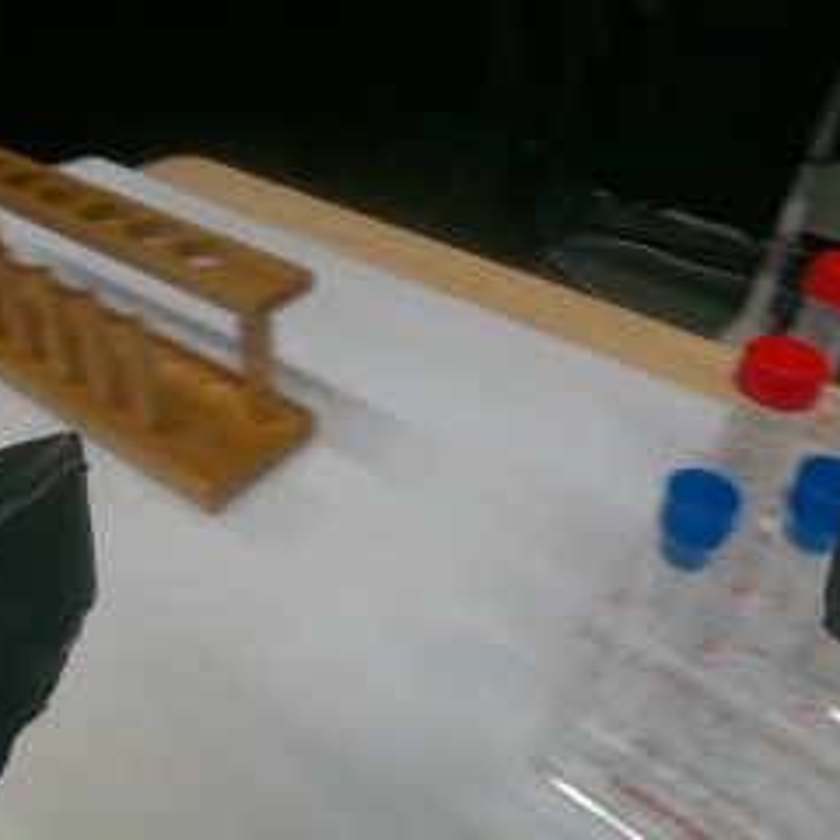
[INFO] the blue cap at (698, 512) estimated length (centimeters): 2.2
